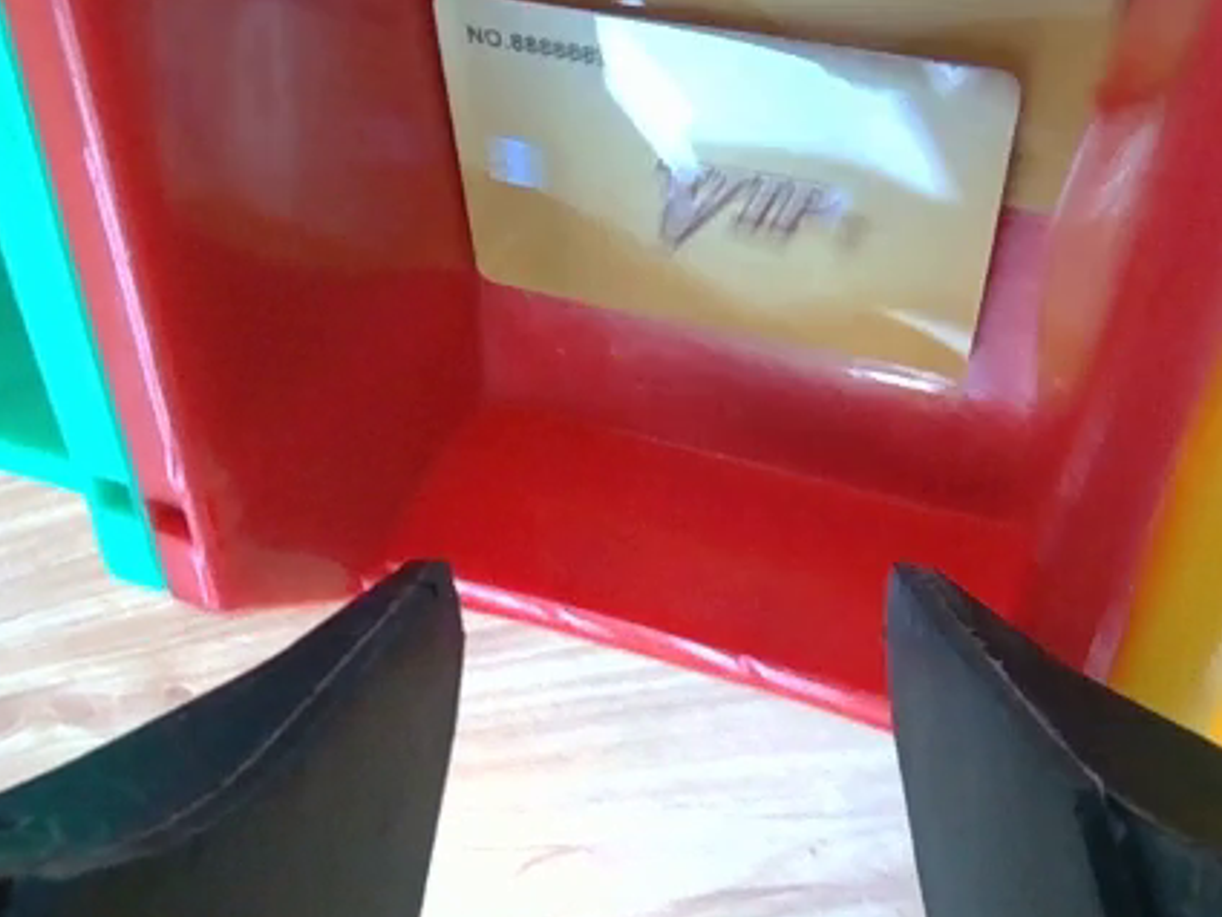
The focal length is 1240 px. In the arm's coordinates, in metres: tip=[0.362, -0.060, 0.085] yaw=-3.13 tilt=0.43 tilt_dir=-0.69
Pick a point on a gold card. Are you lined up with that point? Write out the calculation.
Gold card: pixel (739, 185)
Spot straight below the gripper: (778, 335)
Offset right in the image ≈ -0.006 m
Offset up in the image ≈ 0.027 m
Image right, in the arm's axes = (cos(yaw), sin(yaw)) = (cos(-3.13), sin(-3.13)) = (-1.000, -0.012)
Image up, in the arm's axes = (-sin(yaw), cos(yaw)) = (0.012, -1.000)
Move = offset right × image right + offset up × image up = -0.006 × (-1.000, -0.012) + 0.027 × (0.012, -1.000) = (0.006, -0.027) m
Target = tip + move = (0.362, -0.060) + (0.006, -0.027) = (0.368, -0.087) m
Length of the move = √(0.006² + (-0.027)²) = 0.028 m
Lined up (within 0.02 m)? 0.028 ≥ 0.02, so no
